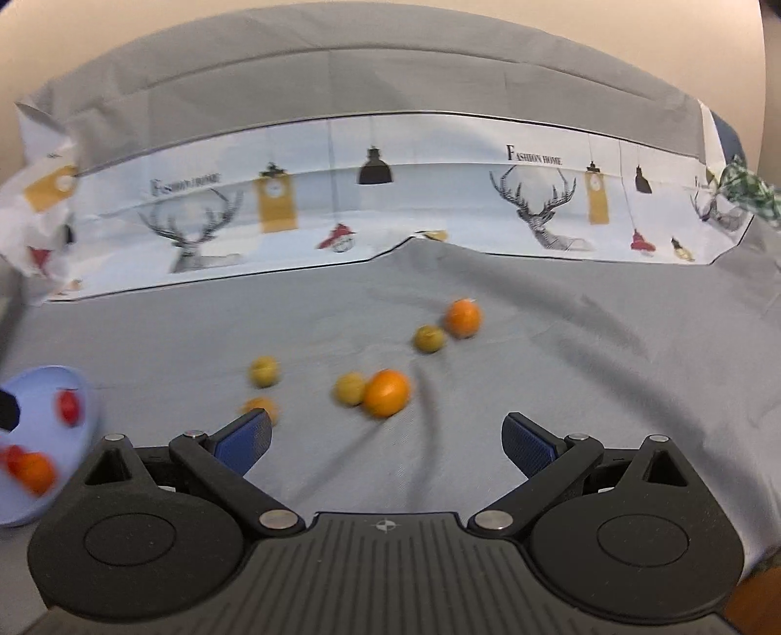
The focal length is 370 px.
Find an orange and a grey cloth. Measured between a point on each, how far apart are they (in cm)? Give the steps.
Orange: pixel (386, 395), depth ≈ 26.9 cm
Grey cloth: pixel (253, 67), depth ≈ 44.1 cm
Difference across the image ≈ 50.8 cm
Depth difference = 44.1 - 26.9 = 17.2 cm
Total distance = √(difference across the image² + depth difference²) = √(50.8² + 17.2²) = 53.6 cm
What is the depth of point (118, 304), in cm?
39.4
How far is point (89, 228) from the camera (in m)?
0.47
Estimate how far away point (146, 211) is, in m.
0.49
